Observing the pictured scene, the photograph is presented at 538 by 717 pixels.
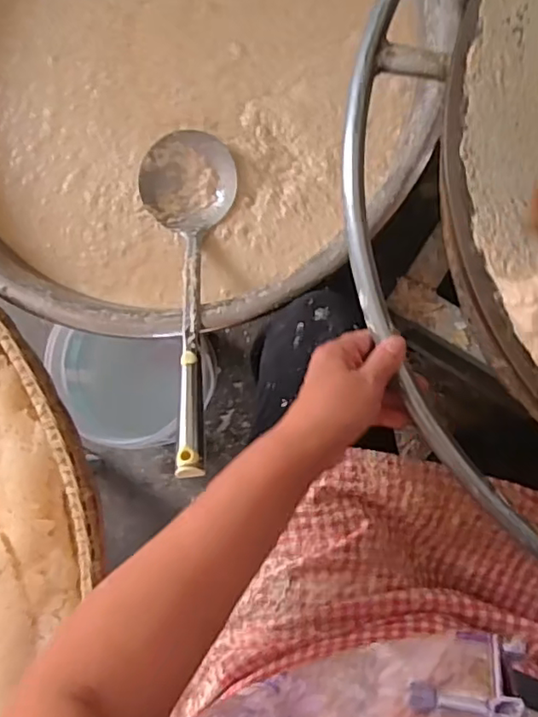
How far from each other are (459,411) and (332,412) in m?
0.618

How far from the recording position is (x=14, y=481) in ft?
1.969

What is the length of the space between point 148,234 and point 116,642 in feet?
1.498

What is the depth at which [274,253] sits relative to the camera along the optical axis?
25.86 inches

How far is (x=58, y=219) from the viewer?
0.687 m

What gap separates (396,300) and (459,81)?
10.03 inches

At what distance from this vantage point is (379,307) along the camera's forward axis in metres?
0.460

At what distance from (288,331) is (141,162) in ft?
0.918

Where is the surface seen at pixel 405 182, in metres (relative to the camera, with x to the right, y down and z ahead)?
(0.131, -0.170, 0.586)

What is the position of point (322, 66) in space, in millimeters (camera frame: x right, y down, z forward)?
(58, -315, 655)

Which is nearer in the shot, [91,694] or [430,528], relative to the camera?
[91,694]

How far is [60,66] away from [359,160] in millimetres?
426

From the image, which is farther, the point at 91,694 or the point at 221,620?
the point at 221,620

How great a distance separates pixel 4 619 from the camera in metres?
0.589

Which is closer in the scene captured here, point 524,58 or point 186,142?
point 524,58

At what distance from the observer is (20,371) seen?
591mm

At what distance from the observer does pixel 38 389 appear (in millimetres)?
592

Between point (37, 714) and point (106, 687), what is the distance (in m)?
0.037

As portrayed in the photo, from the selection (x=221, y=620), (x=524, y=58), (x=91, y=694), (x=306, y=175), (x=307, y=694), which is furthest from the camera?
(x=306, y=175)

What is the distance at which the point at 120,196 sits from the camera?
2.234 feet

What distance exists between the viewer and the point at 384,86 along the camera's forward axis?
0.656m

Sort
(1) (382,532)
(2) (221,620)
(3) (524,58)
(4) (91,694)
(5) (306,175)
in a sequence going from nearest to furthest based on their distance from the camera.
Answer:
1. (4) (91,694)
2. (2) (221,620)
3. (3) (524,58)
4. (1) (382,532)
5. (5) (306,175)

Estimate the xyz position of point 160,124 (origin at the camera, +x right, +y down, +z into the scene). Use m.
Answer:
(-0.121, -0.262, 0.679)
